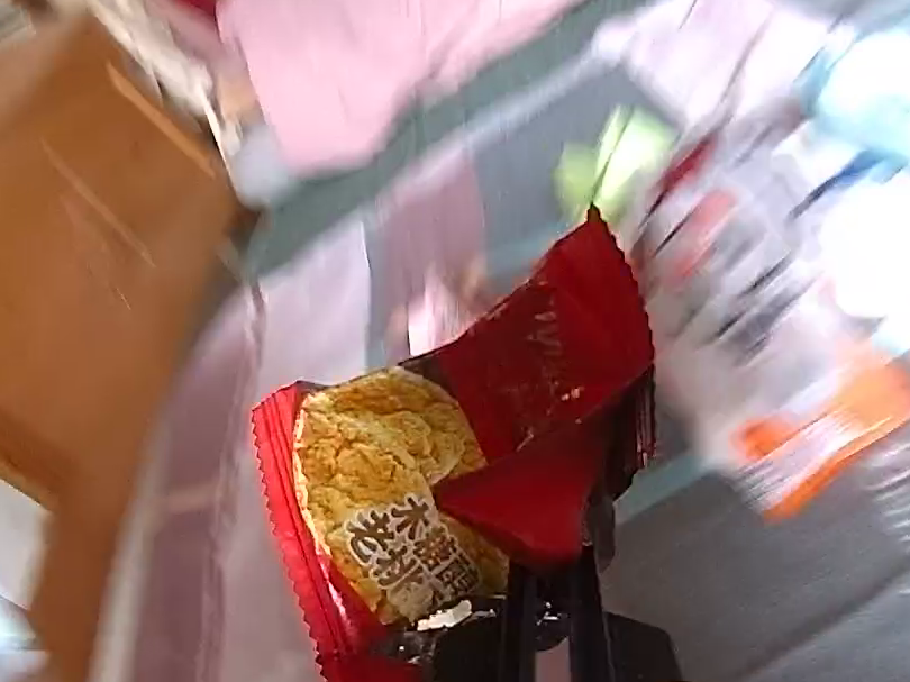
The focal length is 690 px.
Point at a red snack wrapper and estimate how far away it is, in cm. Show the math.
Location: (407, 483)
Endpoints: (287, 571), (651, 366)
Apparent size = √((651 − 287)² + (571 − 366)²) = 418 px
Real size ≈ 7.2 cm
Distance from the camera = focal length × real size / apparent size = 690 × 7.2 / 418 = 11.9 cm
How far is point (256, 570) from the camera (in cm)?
40.3
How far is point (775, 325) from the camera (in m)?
0.20
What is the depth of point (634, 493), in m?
0.28
